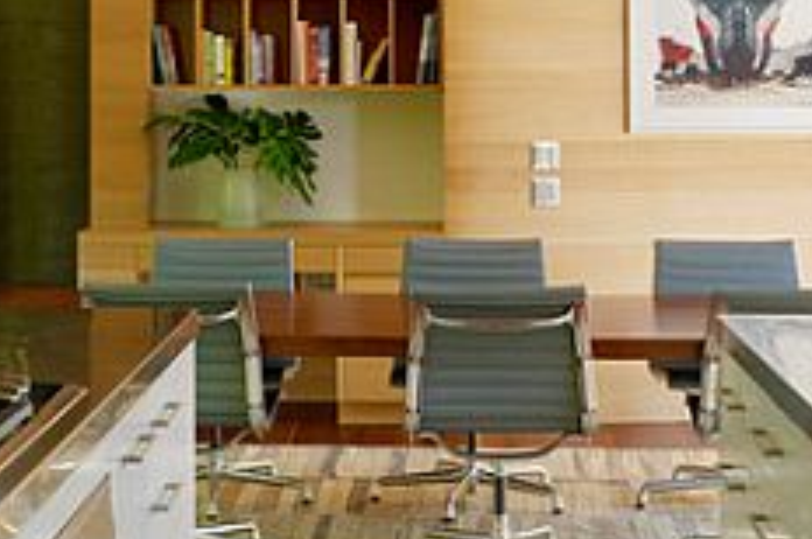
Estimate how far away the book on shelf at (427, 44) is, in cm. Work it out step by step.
Opposite edges: (429, 11), (426, 85)
Actual size: about 29.5 cm
Size in pixels = sqrt((429 - 426)^2 + (85 - 11)^2) = 74 px
Focal length: about 1790 px
Depth = focal length * actual size / size in pixels = 1790 * 29.5 / 74 = 713.6 cm
